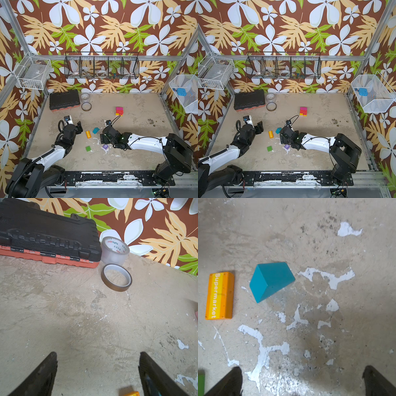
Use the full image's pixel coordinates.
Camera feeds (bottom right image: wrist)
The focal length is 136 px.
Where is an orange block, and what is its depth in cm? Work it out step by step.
Pixel: (220, 295)
Opposite edges: (218, 319), (221, 272)
Size in pixels = √((221 - 218)² + (319 - 272)²) = 47 px
True size ≈ 5.7 cm
Depth = focal length · true size / size in pixels = 136 · 5.7 / 47 = 16.5 cm
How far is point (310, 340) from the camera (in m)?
0.159
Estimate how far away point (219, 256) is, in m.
0.204
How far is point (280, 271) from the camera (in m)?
0.170
